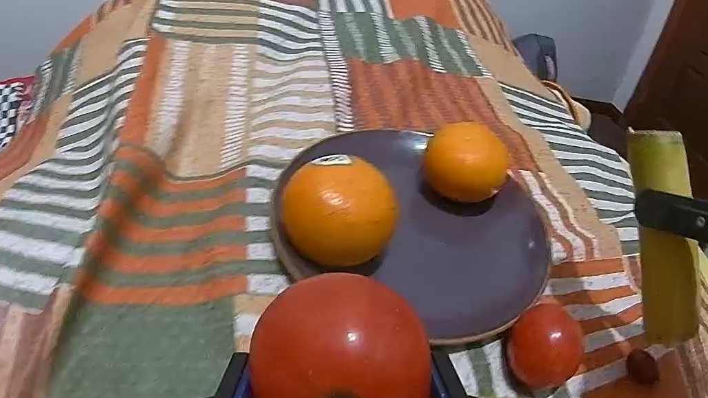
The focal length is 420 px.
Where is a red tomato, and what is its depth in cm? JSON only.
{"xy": [339, 350], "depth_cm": 9.3}
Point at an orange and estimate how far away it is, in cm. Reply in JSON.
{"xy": [339, 211], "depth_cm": 22.6}
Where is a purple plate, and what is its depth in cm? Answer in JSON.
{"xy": [469, 266], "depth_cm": 27.1}
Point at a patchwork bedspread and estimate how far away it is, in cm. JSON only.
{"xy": [27, 248], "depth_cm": 22.6}
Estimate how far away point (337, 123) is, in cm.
36.0
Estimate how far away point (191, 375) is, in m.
0.203
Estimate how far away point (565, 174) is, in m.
0.364
